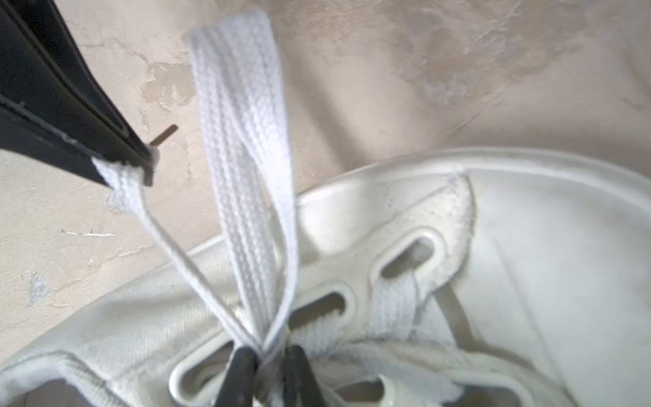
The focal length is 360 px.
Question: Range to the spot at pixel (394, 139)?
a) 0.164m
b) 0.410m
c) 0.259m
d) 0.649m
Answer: a)

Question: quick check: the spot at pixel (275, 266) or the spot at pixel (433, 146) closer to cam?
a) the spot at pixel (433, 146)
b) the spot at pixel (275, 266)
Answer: b)

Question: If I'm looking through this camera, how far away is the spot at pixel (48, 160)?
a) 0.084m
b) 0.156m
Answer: a)

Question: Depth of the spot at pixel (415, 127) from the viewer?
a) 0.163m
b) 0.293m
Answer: a)

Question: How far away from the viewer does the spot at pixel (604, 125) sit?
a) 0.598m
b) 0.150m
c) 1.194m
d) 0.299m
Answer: b)

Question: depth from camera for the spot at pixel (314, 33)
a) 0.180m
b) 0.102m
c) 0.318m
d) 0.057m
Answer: a)

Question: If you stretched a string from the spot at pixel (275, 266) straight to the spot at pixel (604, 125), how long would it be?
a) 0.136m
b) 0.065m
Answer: a)

